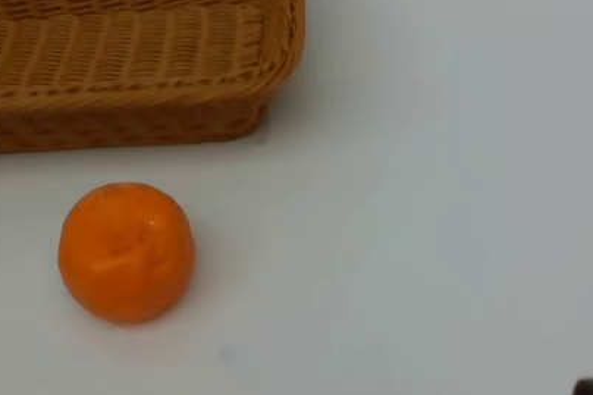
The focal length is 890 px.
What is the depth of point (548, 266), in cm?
46.7
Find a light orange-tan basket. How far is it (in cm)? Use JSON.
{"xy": [125, 34], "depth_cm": 65.0}
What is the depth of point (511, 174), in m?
0.513
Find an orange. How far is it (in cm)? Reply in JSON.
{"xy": [125, 247], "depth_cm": 44.6}
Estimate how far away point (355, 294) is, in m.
0.469
